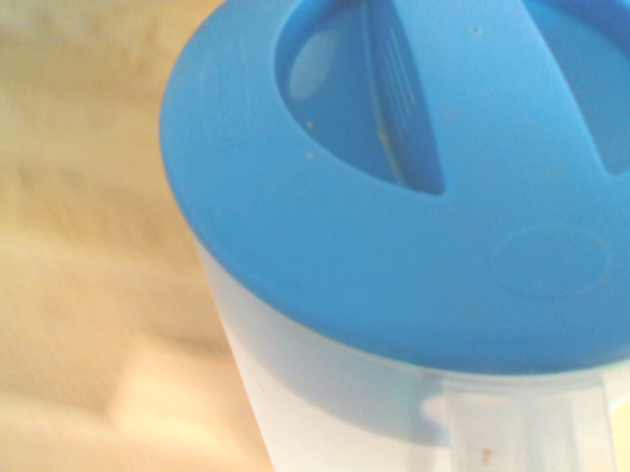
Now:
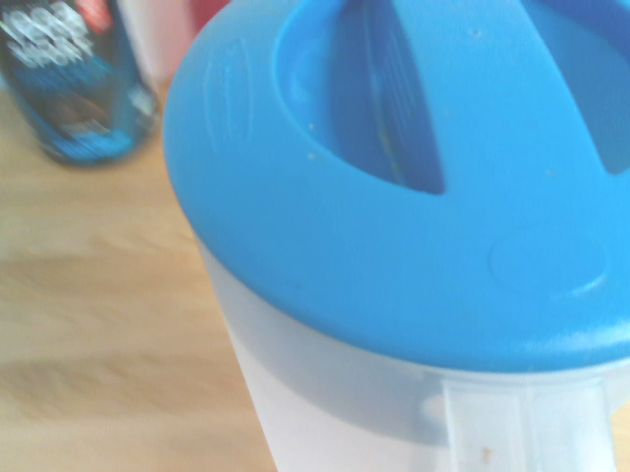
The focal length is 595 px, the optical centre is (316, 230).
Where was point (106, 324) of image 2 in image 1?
[52, 144]
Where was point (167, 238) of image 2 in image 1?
[149, 53]
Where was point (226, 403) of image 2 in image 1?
[175, 278]
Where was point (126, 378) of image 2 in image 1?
[63, 217]
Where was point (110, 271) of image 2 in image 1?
[70, 79]
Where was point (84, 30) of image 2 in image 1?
out of view
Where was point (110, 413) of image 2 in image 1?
[36, 255]
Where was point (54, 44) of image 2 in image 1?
out of view
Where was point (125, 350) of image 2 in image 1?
[68, 184]
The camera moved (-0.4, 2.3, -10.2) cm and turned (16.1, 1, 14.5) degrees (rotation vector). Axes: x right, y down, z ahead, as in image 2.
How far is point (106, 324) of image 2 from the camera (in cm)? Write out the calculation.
Match in image 1: (52, 144)
Lens distortion: small
Without the rotation = (52, 144) rotated by (-16.1, -1, -14.5) degrees = (43, 383)
Shift in x = 43 - 106 = -63 px
Pixels from centre = 43 - 316 = -273 px
Depth = (focal length × move right - pixels from centre × move ahead) / shift = (595 × (-0.4) - (-273) × (-10.2)) / (-63) = (-238 - 2784.6) / (-63) = -3022.6 / (-63) = 48.0 cm
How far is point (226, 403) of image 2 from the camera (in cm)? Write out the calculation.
Match in image 1: (175, 278)
Lens distortion: small
Without the rotation = (175, 278) rotated by (-16.1, -1, -14.5) degrees = (193, 493)
Shift in y = 493 - 403 = 90 px
Pixels from centre = 493 - 230 = 263 px
Depth = (focal length × move down - pixels from centre × move ahead) / shift = (595 × 2.3 - 263 × (-10.2)) / 90 = (1368.5 - (-2682.6)) / 90 = 4051.1 / 90 = 45.0 cm
